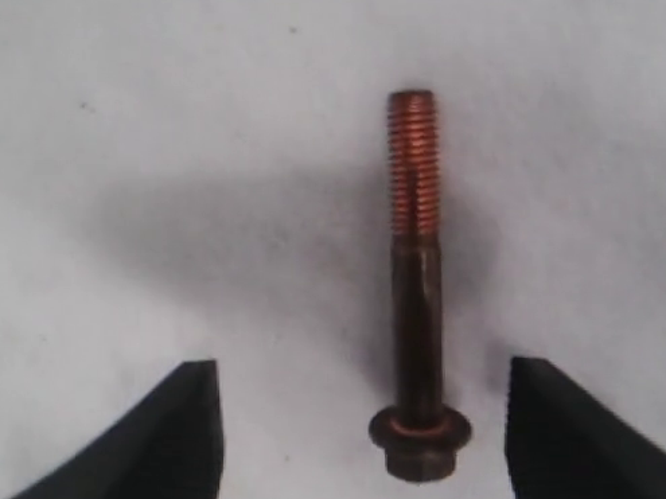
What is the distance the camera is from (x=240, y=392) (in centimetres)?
16.2

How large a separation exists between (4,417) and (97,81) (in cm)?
9.8

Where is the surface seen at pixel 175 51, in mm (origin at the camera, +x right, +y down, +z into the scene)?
(-34, -42, 143)

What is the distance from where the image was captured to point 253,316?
15.5cm

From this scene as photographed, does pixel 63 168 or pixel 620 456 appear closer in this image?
pixel 620 456

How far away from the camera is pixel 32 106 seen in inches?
6.21

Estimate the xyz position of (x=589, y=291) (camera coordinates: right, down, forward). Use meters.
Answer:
(0.051, 0.008, 0.130)

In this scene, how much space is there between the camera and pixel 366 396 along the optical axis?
0.152 meters

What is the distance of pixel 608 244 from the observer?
126 millimetres

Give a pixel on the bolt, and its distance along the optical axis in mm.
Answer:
(416,287), 129 mm

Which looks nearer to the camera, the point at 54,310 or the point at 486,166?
the point at 486,166

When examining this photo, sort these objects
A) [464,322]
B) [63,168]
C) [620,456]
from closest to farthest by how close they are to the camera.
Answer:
1. [620,456]
2. [464,322]
3. [63,168]

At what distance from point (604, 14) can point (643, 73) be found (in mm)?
13

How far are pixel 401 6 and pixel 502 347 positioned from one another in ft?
0.236

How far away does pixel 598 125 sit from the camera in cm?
12.1

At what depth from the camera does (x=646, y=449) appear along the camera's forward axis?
3.35 inches

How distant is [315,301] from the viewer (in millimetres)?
149

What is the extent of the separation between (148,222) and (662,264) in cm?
11.0
